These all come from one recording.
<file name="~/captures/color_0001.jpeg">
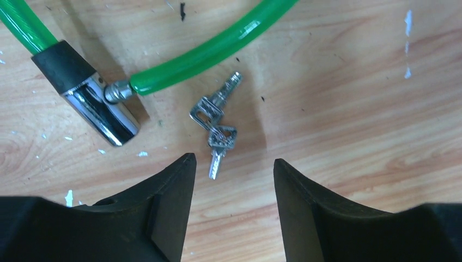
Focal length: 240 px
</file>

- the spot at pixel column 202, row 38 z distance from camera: 13.7 cm.
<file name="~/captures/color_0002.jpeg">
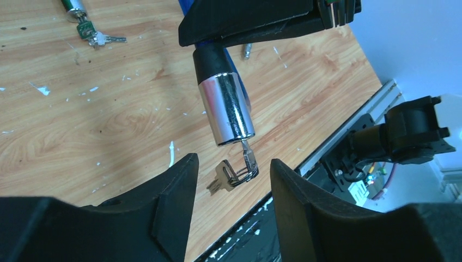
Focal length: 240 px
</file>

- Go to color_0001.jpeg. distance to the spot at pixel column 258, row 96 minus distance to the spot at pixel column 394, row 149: -2.8 cm.
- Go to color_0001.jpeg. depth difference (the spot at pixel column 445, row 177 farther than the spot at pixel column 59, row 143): 4.8 cm.
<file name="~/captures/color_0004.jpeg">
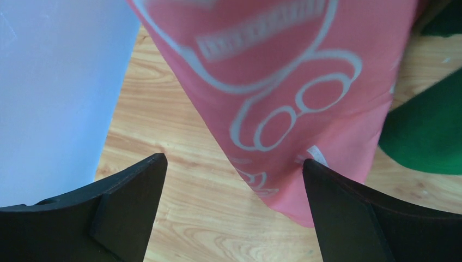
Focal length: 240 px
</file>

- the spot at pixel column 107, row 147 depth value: 36.9 cm.
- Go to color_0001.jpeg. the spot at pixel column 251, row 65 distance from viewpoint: 14.6 cm.
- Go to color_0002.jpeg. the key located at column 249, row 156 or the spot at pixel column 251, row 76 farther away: The spot at pixel column 251, row 76.
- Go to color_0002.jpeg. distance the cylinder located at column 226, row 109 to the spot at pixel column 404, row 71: 67.1 cm.
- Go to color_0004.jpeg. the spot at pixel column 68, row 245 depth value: 6.4 cm.
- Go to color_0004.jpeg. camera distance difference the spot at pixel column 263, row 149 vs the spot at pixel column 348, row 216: 2.6 cm.
